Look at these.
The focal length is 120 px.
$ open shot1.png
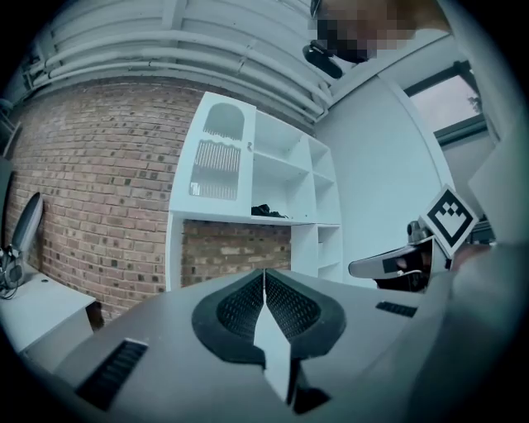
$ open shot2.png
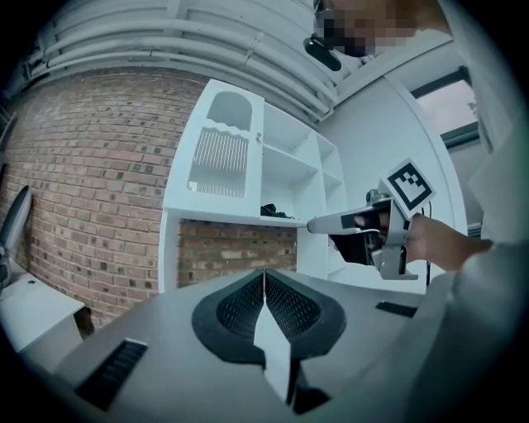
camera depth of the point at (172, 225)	15 inches
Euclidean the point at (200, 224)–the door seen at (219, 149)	16 inches
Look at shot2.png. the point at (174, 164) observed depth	12 inches
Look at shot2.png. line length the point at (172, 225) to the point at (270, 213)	18 inches
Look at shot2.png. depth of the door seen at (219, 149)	16 inches
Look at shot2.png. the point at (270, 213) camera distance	26 inches
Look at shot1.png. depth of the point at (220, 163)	19 inches
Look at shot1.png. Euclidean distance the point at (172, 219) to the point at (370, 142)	60 inches
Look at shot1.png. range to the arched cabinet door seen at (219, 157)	19 inches
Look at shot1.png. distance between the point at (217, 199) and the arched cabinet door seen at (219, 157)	7 inches
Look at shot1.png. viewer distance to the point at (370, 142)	33 inches
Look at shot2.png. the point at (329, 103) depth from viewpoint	42 inches
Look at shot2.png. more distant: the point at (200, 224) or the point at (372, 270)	the point at (372, 270)
